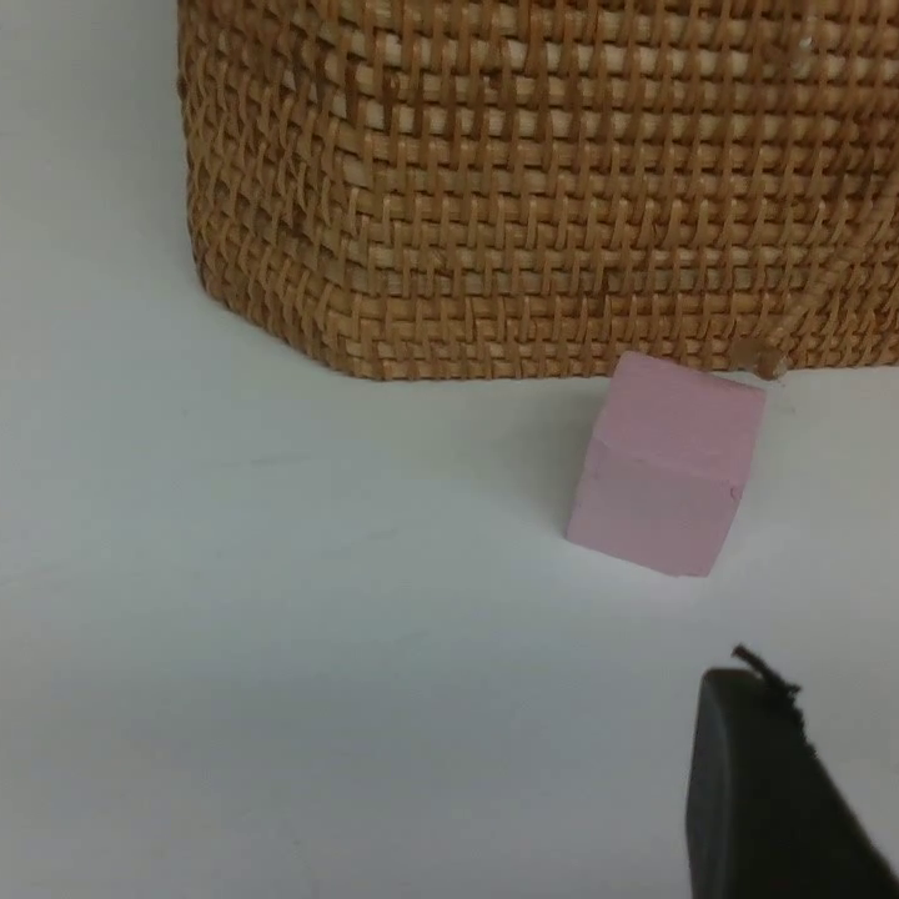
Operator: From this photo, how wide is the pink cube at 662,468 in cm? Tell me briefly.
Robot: Probably around 3 cm.
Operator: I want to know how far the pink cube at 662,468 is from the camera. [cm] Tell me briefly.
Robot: 24 cm.
